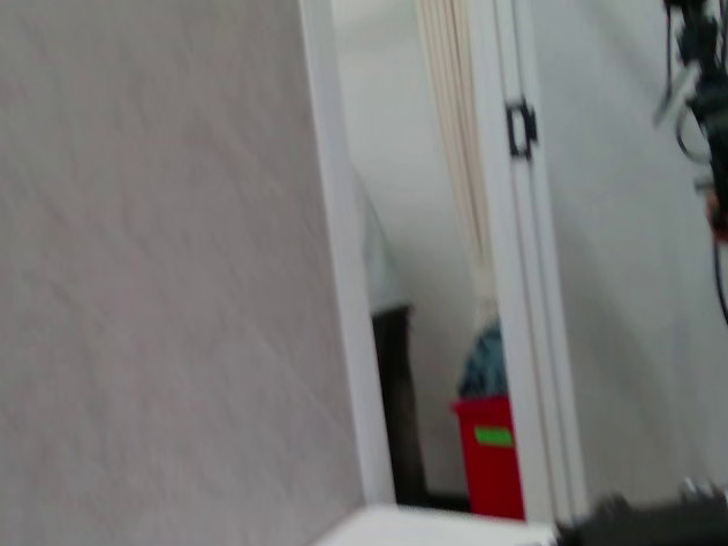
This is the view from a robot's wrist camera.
The spot at pixel (447, 523) has a depth from the camera of 0.83 m.
The red bin near (490, 471) has a depth from the camera of 1.92 m.
The pale curtain near (454, 124) has a depth from the camera of 2.43 m.
The spot at pixel (184, 357) has a depth from the camera of 0.67 m.
The spot at pixel (492, 464) has a depth from the camera of 1.92 m.
